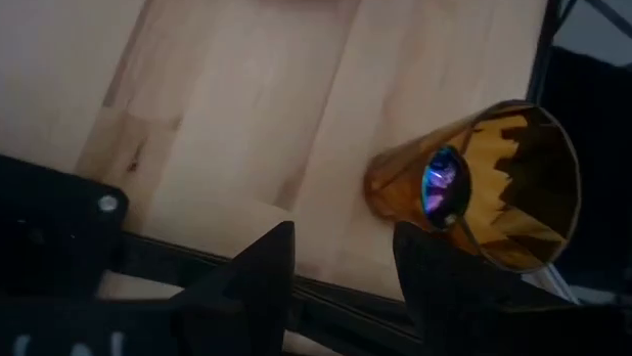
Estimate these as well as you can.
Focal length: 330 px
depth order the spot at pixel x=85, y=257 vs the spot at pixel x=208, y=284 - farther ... the spot at pixel x=85, y=257
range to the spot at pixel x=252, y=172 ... 23.8 centimetres
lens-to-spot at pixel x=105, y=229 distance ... 18.5 centimetres
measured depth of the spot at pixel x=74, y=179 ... 17.9 centimetres
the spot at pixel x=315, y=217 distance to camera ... 25.5 centimetres
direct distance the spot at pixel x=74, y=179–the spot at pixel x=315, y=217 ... 15.5 centimetres
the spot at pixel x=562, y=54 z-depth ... 35.2 centimetres
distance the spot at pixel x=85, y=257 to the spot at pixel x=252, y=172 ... 11.0 centimetres
